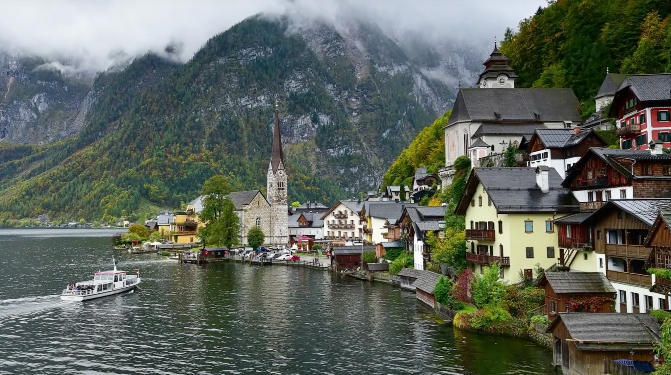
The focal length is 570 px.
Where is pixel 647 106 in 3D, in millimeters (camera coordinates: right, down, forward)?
(31254, -8168, 57188)

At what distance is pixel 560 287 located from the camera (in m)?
39.0

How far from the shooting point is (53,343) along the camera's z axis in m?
42.9

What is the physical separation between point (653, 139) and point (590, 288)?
85.2 feet

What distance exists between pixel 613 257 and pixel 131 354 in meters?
33.7

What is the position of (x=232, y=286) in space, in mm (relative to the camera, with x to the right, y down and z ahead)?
(-13423, 12887, 74312)

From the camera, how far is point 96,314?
182ft

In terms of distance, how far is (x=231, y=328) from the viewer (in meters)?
48.1

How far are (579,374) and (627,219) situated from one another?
11041 mm

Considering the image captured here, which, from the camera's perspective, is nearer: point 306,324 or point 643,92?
point 306,324

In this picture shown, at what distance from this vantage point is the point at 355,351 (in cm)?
4000

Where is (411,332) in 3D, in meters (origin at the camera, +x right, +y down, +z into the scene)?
(5.98, 11.36, 44.69)

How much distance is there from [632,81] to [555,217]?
2234 cm

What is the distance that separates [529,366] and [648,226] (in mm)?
10916

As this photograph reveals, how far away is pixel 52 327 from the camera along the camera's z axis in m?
49.2

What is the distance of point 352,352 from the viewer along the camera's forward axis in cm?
3969

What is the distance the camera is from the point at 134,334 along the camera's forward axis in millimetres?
46469

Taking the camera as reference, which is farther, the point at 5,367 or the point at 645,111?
the point at 645,111

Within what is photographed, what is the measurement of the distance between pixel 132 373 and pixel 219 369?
5.29 meters

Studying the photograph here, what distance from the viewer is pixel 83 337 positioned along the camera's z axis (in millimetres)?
45219

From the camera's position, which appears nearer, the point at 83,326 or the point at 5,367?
the point at 5,367

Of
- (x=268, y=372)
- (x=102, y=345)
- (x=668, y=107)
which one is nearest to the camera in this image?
(x=268, y=372)

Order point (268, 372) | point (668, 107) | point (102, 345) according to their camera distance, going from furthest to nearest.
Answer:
point (668, 107) > point (102, 345) > point (268, 372)
